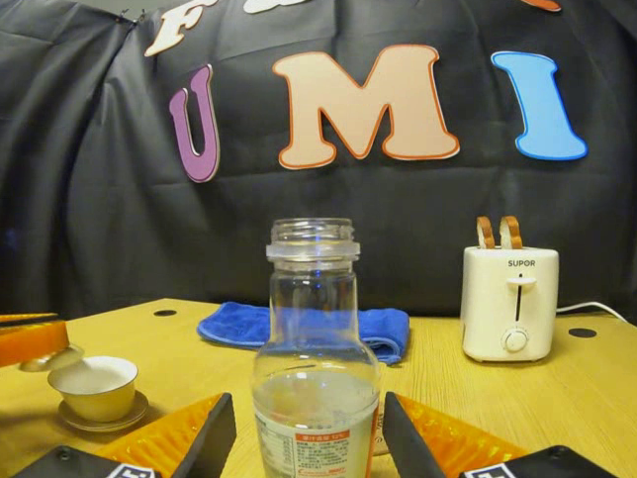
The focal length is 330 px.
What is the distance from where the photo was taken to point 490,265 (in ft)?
1.130

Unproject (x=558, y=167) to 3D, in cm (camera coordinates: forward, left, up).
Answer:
(47.2, -46.1, 16.7)

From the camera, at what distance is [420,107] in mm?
559

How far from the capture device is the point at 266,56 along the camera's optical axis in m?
0.683

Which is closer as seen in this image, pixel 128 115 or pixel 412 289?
pixel 412 289

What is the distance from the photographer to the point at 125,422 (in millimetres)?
194

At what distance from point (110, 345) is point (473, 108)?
0.827 metres

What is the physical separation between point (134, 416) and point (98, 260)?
2.843 feet

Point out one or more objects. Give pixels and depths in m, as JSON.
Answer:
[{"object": "bottle", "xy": [314, 373], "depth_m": 0.108}, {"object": "teacup", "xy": [93, 387], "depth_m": 0.189}]

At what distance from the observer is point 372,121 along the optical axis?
0.596 m

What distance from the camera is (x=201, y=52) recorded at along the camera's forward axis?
76.6 cm

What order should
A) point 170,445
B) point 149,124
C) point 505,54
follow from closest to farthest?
point 170,445, point 505,54, point 149,124

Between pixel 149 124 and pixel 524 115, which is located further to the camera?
pixel 149 124

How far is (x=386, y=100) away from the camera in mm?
582

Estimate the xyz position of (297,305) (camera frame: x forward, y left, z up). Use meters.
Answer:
(0.112, 0.008, -0.027)

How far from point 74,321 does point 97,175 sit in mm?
582

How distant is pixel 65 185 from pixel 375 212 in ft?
3.398

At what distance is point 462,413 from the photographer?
23.7cm
